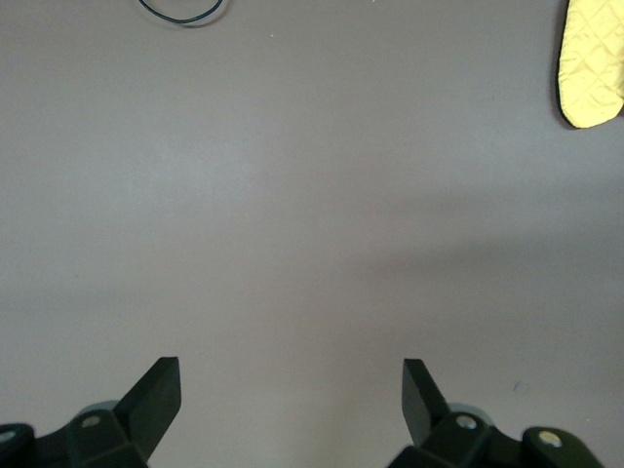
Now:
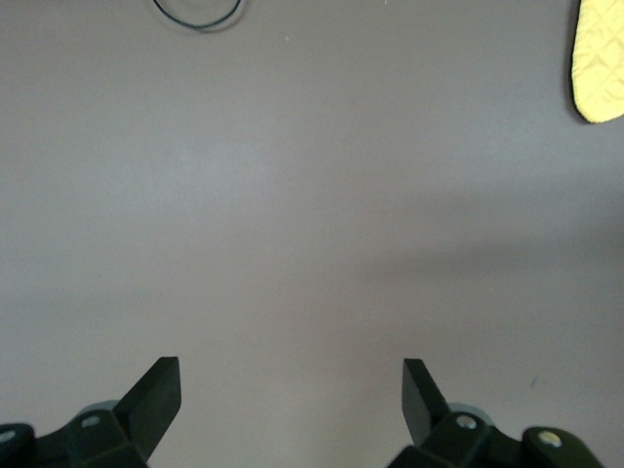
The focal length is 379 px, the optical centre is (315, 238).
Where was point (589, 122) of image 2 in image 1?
[574, 127]
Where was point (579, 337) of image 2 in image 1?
[561, 342]
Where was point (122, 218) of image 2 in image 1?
[100, 218]
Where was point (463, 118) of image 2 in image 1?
[450, 121]
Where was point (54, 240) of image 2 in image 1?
[28, 239]
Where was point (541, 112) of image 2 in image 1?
[528, 116]
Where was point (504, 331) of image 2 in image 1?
[488, 335]
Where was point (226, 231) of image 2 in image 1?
[208, 232]
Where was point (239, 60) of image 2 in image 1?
[222, 57]
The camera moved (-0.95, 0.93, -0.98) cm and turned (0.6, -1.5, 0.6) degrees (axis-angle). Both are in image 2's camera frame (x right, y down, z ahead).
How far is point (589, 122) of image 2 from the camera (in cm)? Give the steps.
In image 1: (574, 127)
Lens distortion: small
Without the rotation = (574, 127) rotated by (-0.6, 1.5, -0.6) degrees = (587, 126)
Parallax in y = 126 - 122 = 4 px, too small to triangulate
Depth by eye ≈ 56.9 cm
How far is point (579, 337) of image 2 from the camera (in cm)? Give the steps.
In image 1: (561, 342)
Lens distortion: small
Without the rotation = (561, 342) rotated by (-0.6, 1.5, -0.6) degrees = (577, 345)
Parallax in y = 345 - 337 = 8 px, too small to triangulate
Depth by eye ≈ 61.7 cm
